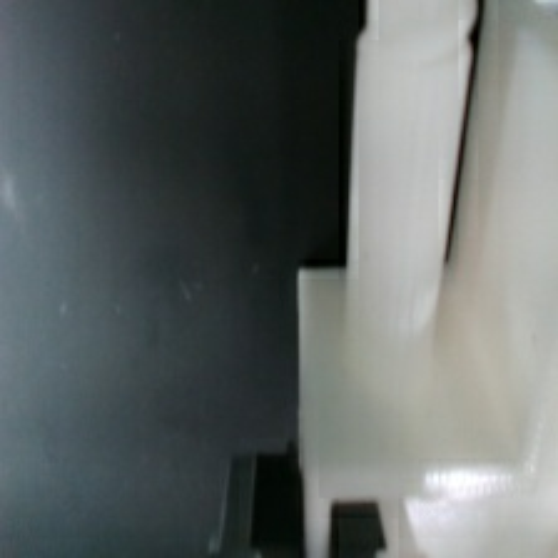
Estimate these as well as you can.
The point at <287, 51> or the point at <143, 372>, which one's closer?
=> Between the point at <143, 372> and the point at <287, 51>, the lens is nearest to the point at <287, 51>.
Quick one: depth of the black table located at <138, 275> in inches?
=> Relative to the camera, the black table located at <138, 275> sits at a depth of 3.3 inches.
Which has the larger depth value, the point at <73, 103> or the point at <158, 434>?
=> Comparing how far the point at <73, 103> and the point at <158, 434> are from the camera, the farther is the point at <158, 434>.
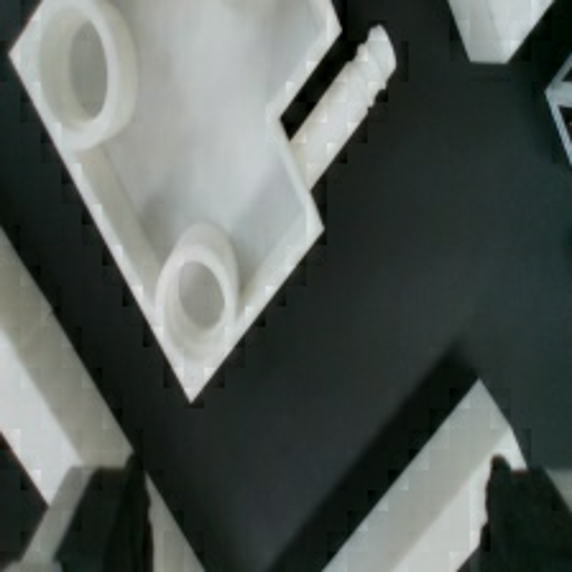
The flat white plate located at <192, 154> or the point at <197, 494>, which one's closer?
=> Between the point at <197, 494> and the flat white plate located at <192, 154>, the lens is nearest to the flat white plate located at <192, 154>.
Quick one: depth of the ribbed peg located at <343, 103> in inches?
=> Relative to the camera, the ribbed peg located at <343, 103> sits at a depth of 6.5 inches.
Which has the larger depth value, the point at <111, 351> or the point at <271, 292>?
=> Comparing how far the point at <111, 351> and the point at <271, 292> are from the camera, the farther is the point at <111, 351>.
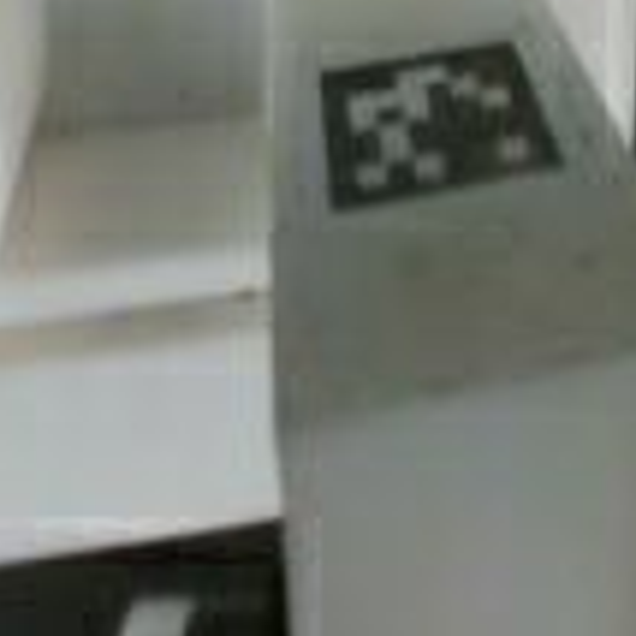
Quick one: depth of the point at <92, 181> in inches?
=> Relative to the camera, the point at <92, 181> sits at a depth of 6.0 inches.
